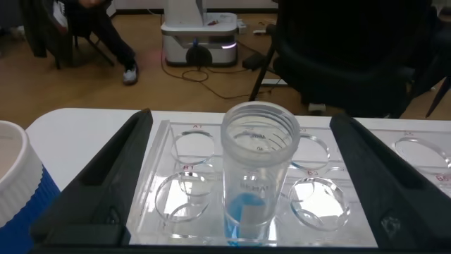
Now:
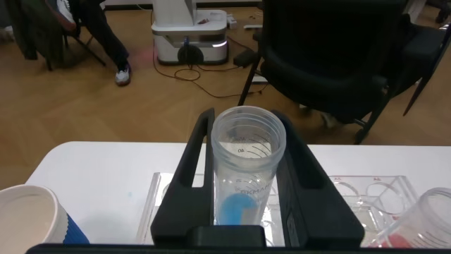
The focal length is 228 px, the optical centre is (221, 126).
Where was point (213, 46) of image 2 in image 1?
[222, 47]
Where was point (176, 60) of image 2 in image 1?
[184, 61]
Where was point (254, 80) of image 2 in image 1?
[263, 81]
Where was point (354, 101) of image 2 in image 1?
[375, 97]
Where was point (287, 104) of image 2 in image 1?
[298, 106]
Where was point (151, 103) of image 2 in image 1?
[158, 102]
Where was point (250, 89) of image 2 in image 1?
[260, 90]
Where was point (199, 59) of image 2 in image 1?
[208, 60]
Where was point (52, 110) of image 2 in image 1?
[58, 107]
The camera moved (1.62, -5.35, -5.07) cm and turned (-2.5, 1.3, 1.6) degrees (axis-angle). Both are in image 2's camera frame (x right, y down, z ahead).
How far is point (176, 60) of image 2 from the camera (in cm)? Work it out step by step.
Match in image 1: (184, 61)
Lens distortion: small
With the camera's turn undone = (184, 61) rotated by (2.5, -1.3, -1.6) degrees = (176, 51)
Shift in y = 51 - 60 = -9 px, too small to triangulate
Estimated depth ~ 182.2 cm
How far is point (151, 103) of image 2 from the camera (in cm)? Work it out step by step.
Match in image 1: (158, 102)
Lens distortion: small
With the camera's turn undone = (158, 102) rotated by (2.5, -1.3, -1.6) degrees = (151, 94)
Shift in y = 94 - 103 = -9 px, too small to triangulate
Estimated depth ~ 152.7 cm
